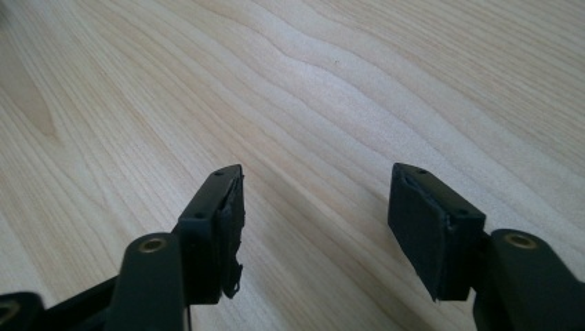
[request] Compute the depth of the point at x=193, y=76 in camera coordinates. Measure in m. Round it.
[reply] That's 0.15 m.
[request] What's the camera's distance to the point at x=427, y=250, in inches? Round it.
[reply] 3 in.
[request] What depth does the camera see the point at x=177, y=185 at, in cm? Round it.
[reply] Approximately 13 cm.
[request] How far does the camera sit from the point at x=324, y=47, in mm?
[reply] 140 mm from the camera.
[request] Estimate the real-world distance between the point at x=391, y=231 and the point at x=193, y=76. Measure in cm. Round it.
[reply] Roughly 11 cm.
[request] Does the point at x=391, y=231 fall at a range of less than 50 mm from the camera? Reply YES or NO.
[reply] NO
